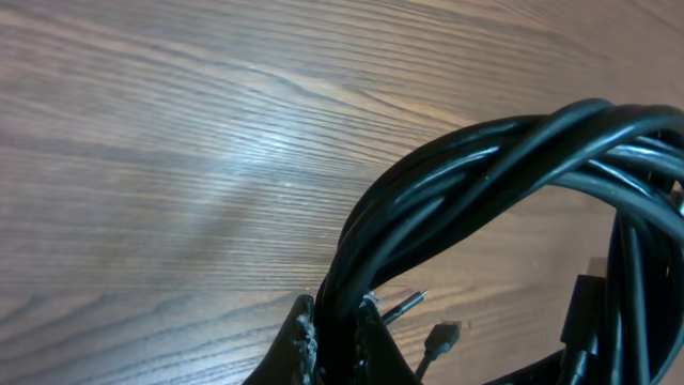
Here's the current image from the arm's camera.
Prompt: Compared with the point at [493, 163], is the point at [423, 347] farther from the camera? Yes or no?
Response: Yes.

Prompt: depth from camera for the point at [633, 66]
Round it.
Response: 0.46 m.

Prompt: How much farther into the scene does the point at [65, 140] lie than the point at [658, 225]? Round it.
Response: 0.12 m.

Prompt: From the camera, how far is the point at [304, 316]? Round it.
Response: 0.08 m.

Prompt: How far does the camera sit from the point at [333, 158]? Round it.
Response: 0.27 m.

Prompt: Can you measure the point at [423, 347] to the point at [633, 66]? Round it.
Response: 0.46 m.

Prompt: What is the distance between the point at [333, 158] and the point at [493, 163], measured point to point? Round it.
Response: 0.21 m.

